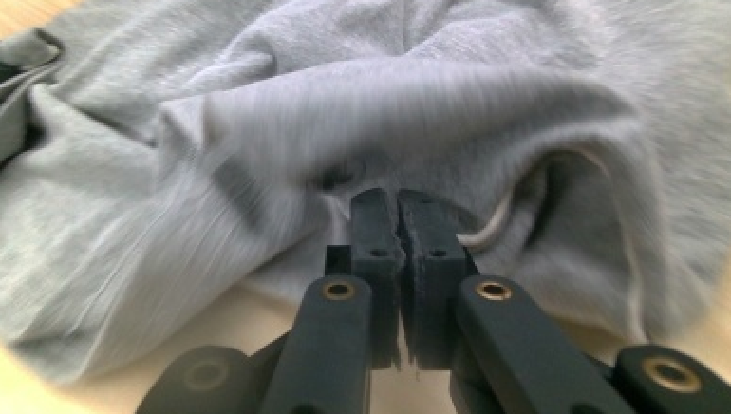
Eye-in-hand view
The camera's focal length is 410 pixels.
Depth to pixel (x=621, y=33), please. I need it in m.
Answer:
0.163
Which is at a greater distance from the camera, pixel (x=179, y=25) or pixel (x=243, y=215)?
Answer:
pixel (x=179, y=25)
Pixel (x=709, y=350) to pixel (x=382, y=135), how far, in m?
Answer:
0.109
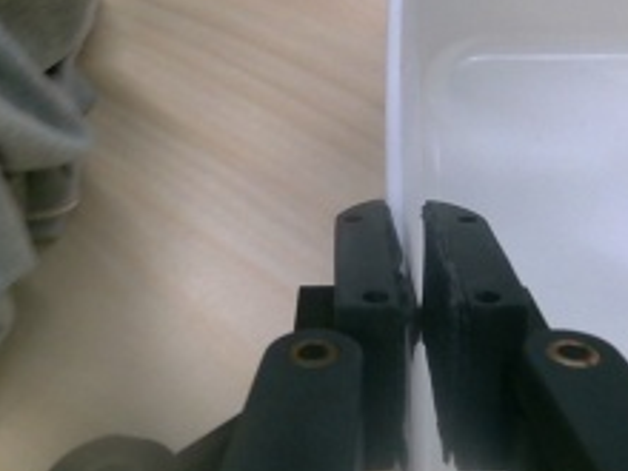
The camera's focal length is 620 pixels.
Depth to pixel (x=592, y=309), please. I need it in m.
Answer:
0.189
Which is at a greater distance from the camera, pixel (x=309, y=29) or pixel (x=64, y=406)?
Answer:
pixel (x=309, y=29)
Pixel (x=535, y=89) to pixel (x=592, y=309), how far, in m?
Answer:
0.088
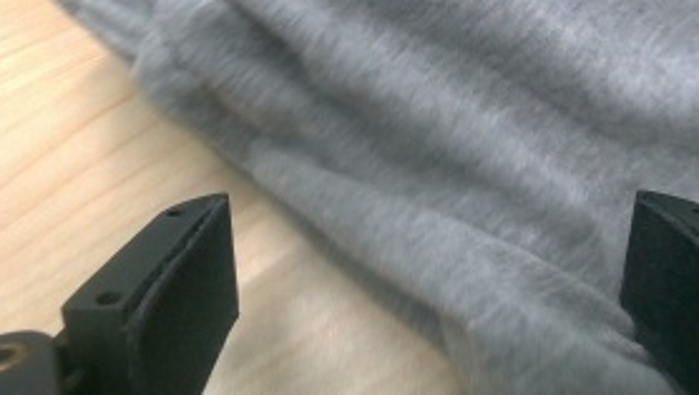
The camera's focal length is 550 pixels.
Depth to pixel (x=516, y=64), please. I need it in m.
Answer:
0.111
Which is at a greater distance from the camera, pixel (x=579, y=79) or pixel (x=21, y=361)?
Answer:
pixel (x=579, y=79)
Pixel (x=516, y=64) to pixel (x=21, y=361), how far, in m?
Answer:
0.098
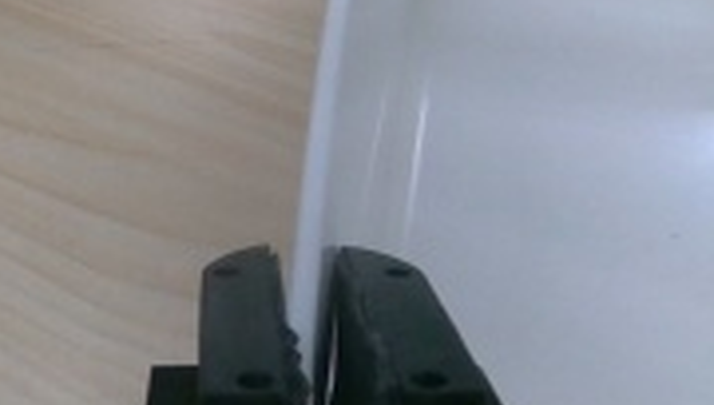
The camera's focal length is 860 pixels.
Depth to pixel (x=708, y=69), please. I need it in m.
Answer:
0.238
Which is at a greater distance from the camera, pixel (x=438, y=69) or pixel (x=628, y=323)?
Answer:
pixel (x=438, y=69)
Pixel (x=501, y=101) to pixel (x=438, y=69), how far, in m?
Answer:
0.018
